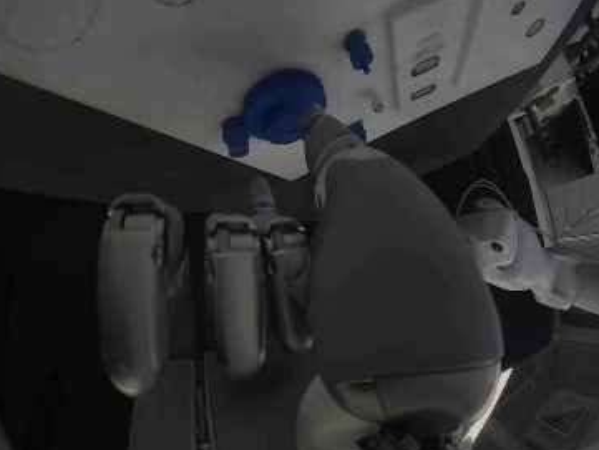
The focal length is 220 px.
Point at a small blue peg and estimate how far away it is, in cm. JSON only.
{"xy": [357, 48], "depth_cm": 11.9}
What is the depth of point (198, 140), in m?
0.163
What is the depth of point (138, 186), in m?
0.190
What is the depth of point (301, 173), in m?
0.312
